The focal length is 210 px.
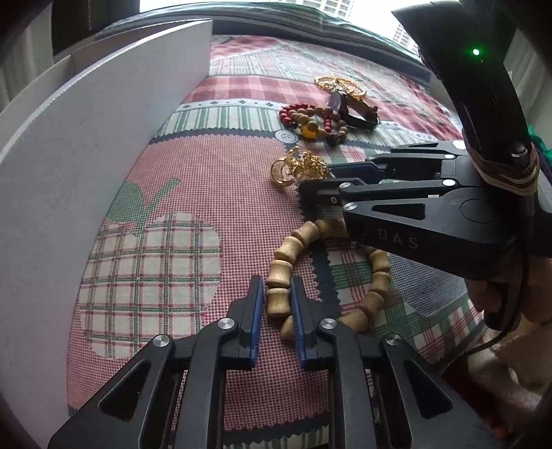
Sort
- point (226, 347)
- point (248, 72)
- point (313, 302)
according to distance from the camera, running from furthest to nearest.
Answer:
point (248, 72) > point (313, 302) > point (226, 347)

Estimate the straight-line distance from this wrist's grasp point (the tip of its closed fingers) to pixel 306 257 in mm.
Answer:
28

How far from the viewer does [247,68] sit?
0.289m

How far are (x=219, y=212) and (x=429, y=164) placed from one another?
14.5cm

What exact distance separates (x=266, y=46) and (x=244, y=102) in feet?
1.150

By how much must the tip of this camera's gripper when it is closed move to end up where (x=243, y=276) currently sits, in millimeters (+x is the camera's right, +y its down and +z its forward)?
(-18, -7, -8)

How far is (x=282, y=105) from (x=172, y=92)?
5.20 inches

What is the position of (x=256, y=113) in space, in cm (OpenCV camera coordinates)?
(-2.0, -12.8, 21.2)

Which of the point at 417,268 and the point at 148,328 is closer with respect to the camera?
the point at 148,328

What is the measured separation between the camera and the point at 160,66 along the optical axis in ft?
0.429

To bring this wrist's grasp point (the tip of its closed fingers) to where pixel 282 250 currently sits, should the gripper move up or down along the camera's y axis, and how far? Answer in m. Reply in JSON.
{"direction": "up", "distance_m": 0.022}

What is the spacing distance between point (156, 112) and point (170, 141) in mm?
37

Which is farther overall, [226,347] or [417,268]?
[417,268]

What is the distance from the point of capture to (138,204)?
133 mm

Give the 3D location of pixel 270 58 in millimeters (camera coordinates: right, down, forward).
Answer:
(-8, -350, 338)

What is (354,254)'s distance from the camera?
5.67 inches

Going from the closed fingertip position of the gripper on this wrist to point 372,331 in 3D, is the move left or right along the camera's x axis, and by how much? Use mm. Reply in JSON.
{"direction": "right", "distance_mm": 62}

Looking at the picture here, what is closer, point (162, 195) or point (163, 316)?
point (163, 316)

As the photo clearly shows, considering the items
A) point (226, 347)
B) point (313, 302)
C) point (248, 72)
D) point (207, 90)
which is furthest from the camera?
point (248, 72)

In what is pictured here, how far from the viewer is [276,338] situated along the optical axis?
0.106 metres

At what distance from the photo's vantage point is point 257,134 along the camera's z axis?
0.193 m

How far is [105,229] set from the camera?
0.119 m

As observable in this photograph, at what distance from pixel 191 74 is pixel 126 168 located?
15.8cm

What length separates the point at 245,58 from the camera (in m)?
0.320

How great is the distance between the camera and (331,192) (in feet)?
0.425

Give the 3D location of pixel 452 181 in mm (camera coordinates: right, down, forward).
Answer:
(85, -23, 74)

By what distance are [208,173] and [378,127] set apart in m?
0.245
